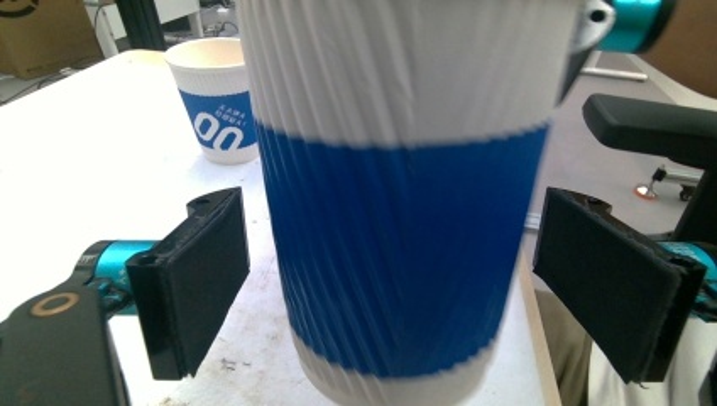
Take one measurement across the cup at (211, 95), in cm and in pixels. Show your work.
True size: about 10.9 cm
Opposite edges: (200, 39), (225, 163)
Size in pixels = sqrt((225 - 200)^2 + (163 - 39)^2) = 126 px
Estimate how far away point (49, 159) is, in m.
0.328
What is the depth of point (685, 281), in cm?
6.4
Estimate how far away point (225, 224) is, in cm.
9.1
